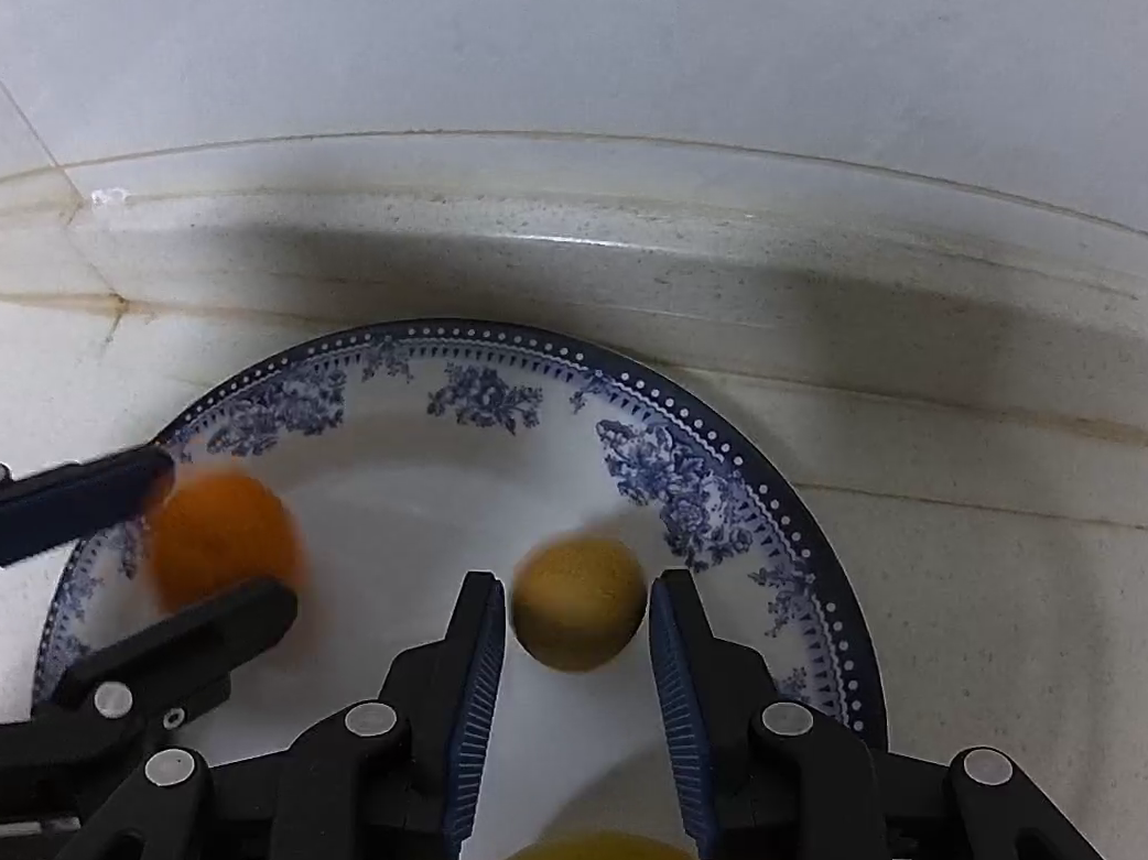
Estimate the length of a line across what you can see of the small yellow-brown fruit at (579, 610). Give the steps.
Actual size ≈ 2.5 cm
Edge pixels: (579, 532), (579, 672)
Size in the image = 672 - 532 = 140 px
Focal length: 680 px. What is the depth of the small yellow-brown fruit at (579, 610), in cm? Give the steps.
Depth = focal length × actual size / size in the image = 680 × 2.5 / 140 = 12.1 cm
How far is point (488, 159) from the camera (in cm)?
15.0
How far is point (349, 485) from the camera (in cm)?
16.9
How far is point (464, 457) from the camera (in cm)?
16.8
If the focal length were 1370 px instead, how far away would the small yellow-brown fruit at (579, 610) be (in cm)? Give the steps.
Depth = focal length × actual size / size in the image = 1370 × 2.5 / 140 = 24.5 cm
